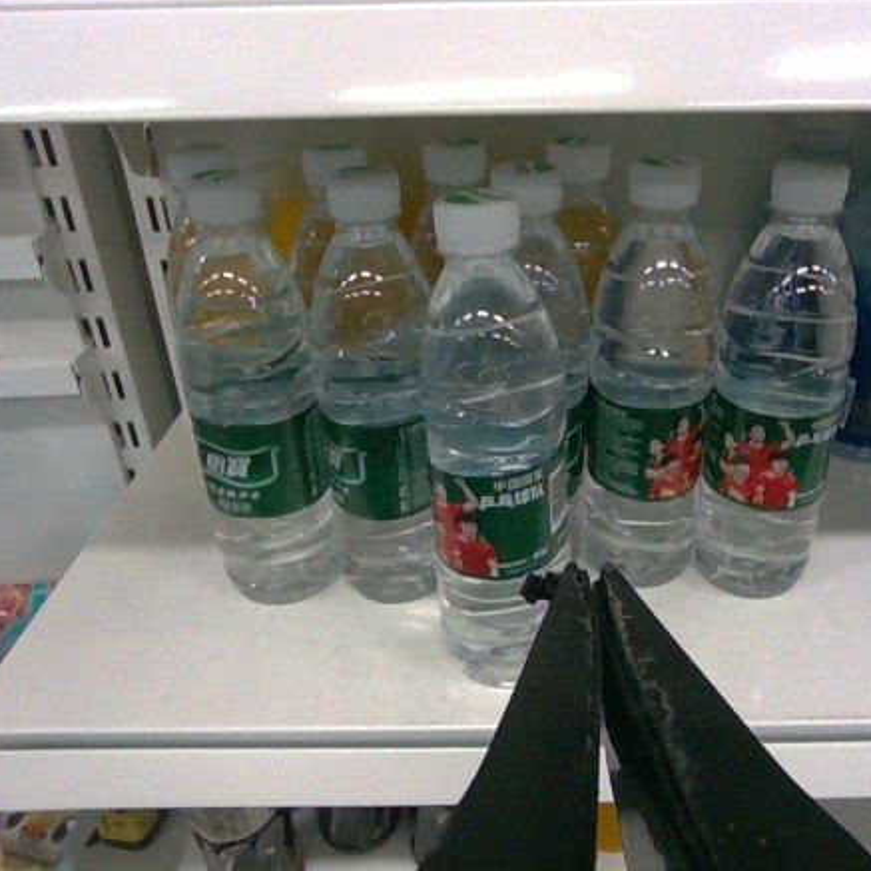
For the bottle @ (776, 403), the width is 5.9 centimeters.
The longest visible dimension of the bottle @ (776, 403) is 22.2 centimeters.
